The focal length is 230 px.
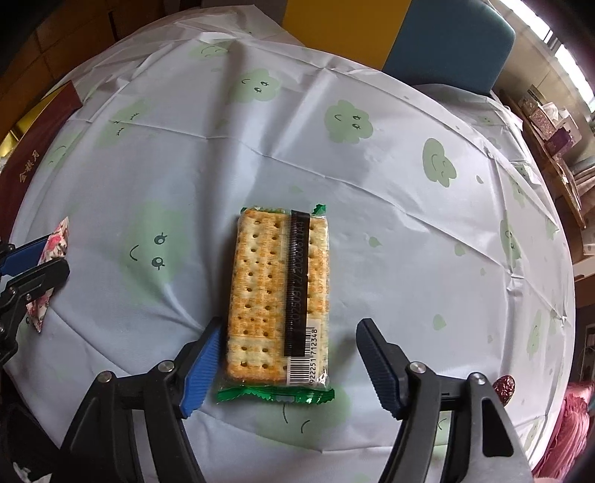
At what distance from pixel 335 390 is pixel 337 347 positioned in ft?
0.08

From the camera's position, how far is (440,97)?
451 mm

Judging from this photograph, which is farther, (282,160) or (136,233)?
(282,160)

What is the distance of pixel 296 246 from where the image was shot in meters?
0.11

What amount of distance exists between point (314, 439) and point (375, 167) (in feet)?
0.62

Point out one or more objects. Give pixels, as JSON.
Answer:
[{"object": "small dark red candy", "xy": [505, 386]}]

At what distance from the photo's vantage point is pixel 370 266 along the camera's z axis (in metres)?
0.13

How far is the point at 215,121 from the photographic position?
15.0 centimetres

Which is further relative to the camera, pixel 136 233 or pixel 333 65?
pixel 333 65

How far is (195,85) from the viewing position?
0.16 meters

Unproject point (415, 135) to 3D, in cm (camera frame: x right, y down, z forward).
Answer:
(12.4, -12.5, 18.1)

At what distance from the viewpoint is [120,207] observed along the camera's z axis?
12.1 cm

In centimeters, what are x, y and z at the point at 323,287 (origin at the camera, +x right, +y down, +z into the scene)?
(1.5, 1.3, 10.7)

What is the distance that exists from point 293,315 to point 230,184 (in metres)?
0.09

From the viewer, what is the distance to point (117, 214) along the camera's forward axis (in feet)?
0.39

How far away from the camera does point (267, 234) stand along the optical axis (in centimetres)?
11.2

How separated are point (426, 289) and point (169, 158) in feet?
0.66

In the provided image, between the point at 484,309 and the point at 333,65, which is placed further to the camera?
the point at 333,65
